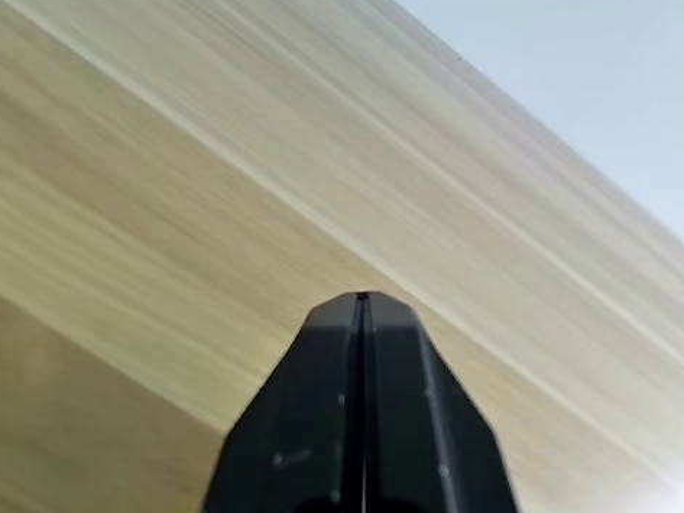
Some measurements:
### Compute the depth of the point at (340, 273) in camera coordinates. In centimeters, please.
It's about 15 centimeters away.

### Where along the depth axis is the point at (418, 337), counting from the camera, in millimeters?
Somewhere near 74 millimeters.

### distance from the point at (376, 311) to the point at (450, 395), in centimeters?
I'd say 2 centimeters.

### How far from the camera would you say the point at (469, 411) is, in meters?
Roughly 0.06 meters from the viewpoint.

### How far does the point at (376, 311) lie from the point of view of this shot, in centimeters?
I'd estimate 8 centimeters.

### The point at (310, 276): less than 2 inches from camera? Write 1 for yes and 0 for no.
0

